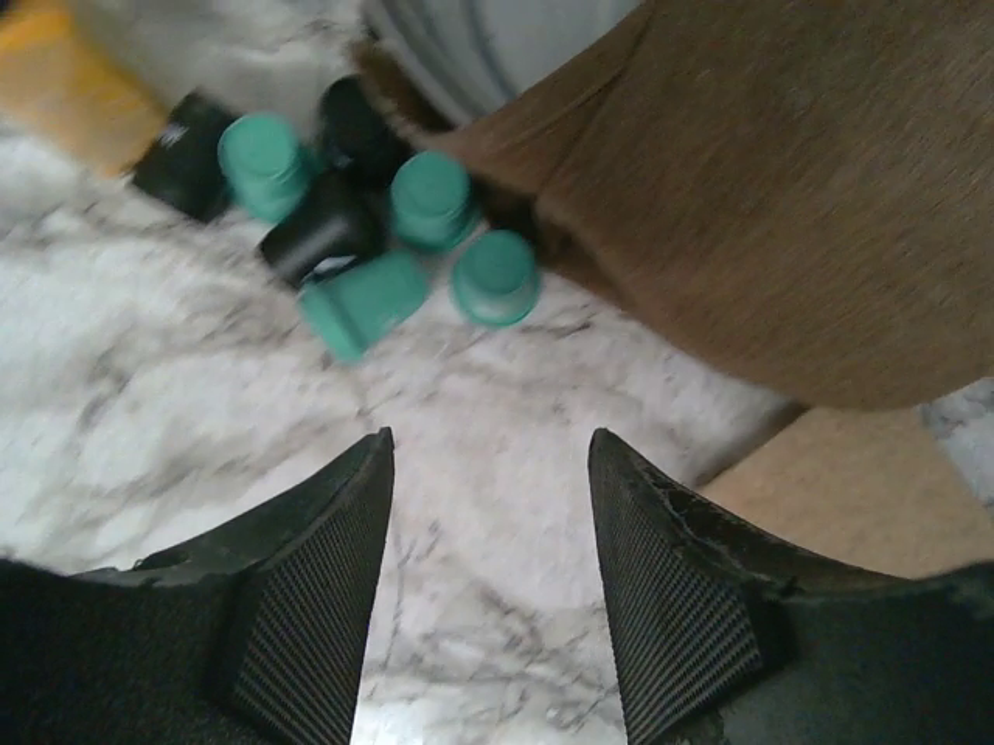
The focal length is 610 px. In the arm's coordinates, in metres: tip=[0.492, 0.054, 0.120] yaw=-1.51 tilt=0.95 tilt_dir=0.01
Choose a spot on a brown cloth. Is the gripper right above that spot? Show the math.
Brown cloth: at (777, 187)
Going straight down, the gripper lands at: (469, 437)
Gap right in the picture ≈ 0.077 m
Gap up in the picture ≈ 0.066 m
Picture right, in the arm's axes = (cos(yaw), sin(yaw)) = (cos(-1.51), sin(-1.51)) = (0.061, -0.998)
Picture up, in the arm's axes = (-sin(yaw), cos(yaw)) = (0.998, 0.061)
Move = gap right × picture right + gap up × picture up = 0.077 × (0.061, -0.998) + 0.066 × (0.998, 0.061) = (0.071, -0.073) m
Target = tip + move = (0.492, 0.054) + (0.071, -0.073) = (0.563, -0.019) m
Distance to move = √(0.071² + (-0.073)²) = 0.102 m
Lined up (within 0.02 m)? 0.102 ≥ 0.02, so no
